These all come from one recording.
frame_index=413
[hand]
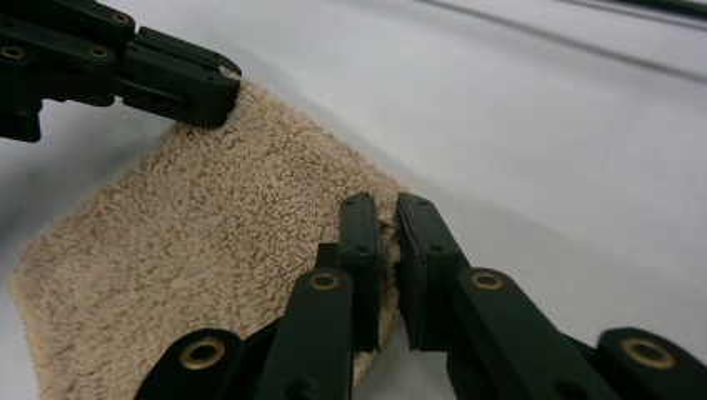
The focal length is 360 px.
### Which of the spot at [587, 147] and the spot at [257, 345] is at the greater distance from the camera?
spot at [587, 147]

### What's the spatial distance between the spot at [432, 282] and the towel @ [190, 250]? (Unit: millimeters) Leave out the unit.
80

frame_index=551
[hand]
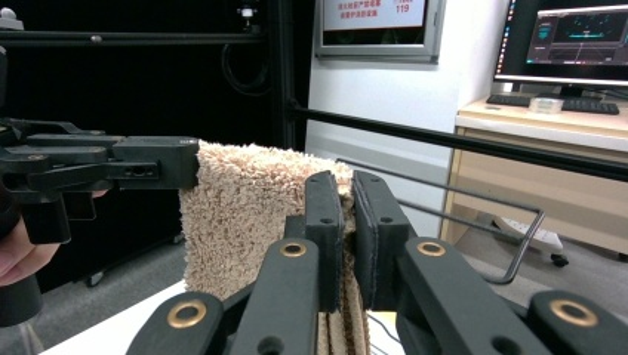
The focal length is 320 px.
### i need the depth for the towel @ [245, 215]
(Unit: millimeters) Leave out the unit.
156

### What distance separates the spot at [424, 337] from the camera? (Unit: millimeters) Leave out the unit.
66

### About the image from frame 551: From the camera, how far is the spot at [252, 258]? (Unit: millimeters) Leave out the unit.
160

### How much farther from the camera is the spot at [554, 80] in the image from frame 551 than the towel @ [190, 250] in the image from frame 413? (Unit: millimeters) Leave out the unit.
1203

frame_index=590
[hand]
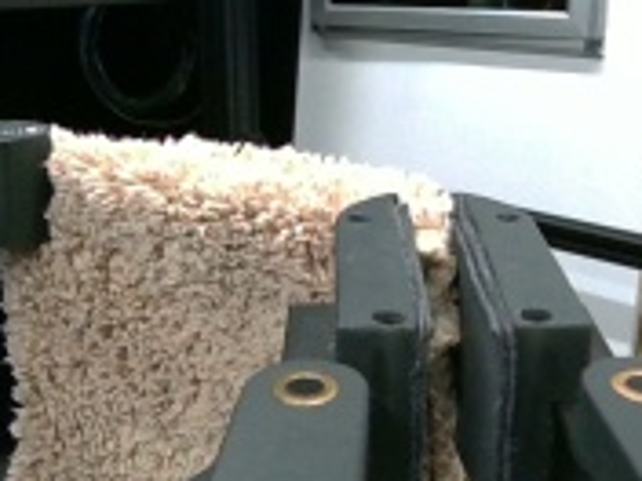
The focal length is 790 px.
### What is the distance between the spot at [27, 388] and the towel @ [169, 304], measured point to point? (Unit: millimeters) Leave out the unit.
48

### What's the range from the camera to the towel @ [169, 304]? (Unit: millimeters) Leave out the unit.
162

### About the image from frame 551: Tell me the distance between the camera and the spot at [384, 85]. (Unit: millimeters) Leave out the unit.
1407

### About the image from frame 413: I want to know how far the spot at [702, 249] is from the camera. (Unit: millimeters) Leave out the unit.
99

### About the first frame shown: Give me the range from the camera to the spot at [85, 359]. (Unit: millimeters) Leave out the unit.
101

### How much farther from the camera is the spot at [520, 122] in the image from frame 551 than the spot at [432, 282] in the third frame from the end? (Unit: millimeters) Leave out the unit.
1041

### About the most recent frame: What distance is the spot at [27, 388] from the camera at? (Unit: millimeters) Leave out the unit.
184

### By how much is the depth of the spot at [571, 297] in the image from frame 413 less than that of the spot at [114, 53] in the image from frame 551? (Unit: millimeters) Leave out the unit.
987

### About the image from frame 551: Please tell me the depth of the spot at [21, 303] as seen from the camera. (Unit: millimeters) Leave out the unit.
187

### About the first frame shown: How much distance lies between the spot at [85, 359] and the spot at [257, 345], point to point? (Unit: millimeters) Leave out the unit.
73

